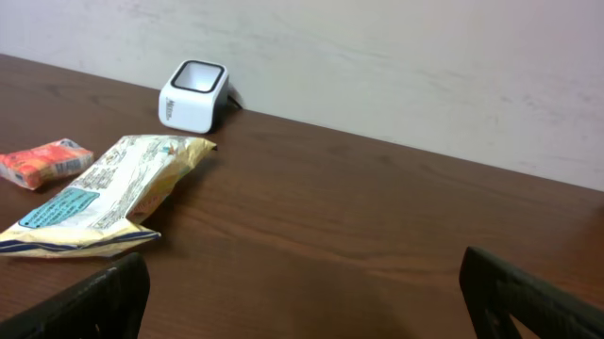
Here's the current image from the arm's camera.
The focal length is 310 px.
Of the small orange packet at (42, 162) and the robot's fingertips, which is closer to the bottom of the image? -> the robot's fingertips
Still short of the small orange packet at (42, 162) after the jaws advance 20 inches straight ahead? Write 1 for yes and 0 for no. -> 0
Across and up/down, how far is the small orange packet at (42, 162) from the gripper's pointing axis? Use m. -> left: 0.273 metres, down: 0.057 metres
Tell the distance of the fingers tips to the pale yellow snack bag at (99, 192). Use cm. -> 28.1 centimetres
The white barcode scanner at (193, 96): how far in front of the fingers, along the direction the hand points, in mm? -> 410 millimetres
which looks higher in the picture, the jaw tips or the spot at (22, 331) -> the jaw tips
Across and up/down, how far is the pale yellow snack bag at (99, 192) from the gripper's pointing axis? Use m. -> left: 0.197 metres, down: 0.074 metres
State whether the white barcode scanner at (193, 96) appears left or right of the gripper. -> left
